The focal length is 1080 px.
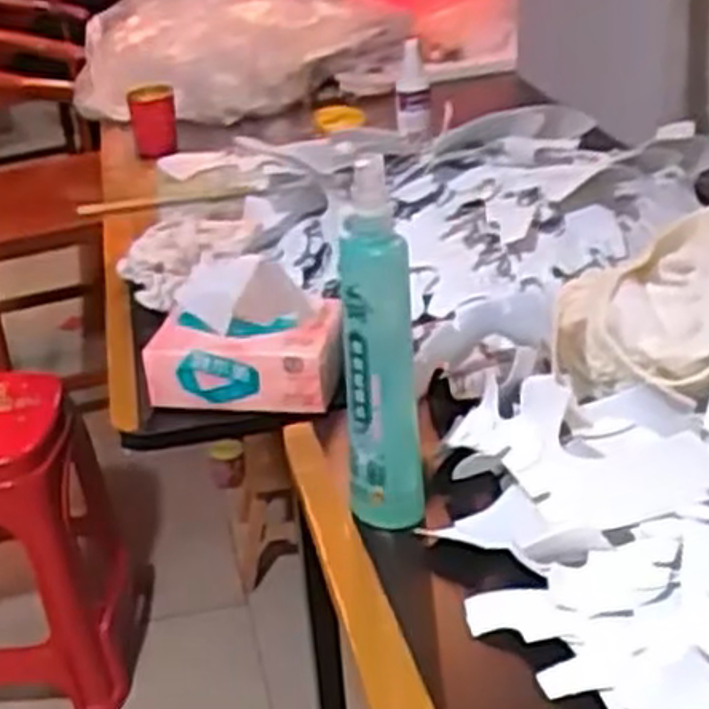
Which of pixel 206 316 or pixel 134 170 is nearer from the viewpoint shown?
pixel 206 316

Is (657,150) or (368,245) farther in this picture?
(657,150)

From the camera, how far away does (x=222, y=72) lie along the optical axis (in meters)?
1.362

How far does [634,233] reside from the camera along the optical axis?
86.4 cm

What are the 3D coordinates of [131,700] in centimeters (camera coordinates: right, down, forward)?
(-34.2, 53.2, 160.7)

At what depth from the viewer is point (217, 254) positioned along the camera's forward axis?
96.0 centimetres

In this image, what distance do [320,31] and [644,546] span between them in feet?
3.104

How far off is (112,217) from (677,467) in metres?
0.742

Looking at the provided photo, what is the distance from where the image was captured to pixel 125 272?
98.4 centimetres

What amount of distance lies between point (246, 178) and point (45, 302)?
4.281 ft

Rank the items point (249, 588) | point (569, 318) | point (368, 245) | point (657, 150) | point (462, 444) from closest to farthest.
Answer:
point (368, 245) → point (462, 444) → point (569, 318) → point (657, 150) → point (249, 588)

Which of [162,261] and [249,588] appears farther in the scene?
[249,588]

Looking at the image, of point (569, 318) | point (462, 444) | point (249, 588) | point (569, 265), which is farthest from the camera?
point (249, 588)

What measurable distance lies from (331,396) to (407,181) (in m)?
0.185

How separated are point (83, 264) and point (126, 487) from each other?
52.6cm

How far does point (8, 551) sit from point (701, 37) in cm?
124.8

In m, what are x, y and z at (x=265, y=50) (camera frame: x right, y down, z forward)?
(-0.111, -0.369, 1.373)

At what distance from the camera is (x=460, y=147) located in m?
0.857

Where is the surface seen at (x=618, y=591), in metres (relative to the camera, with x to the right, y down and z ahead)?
(0.136, 0.123, 0.565)

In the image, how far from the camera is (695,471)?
59.3cm

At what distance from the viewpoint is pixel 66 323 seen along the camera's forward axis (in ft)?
8.078

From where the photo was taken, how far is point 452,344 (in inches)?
29.45

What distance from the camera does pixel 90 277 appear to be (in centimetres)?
235.2
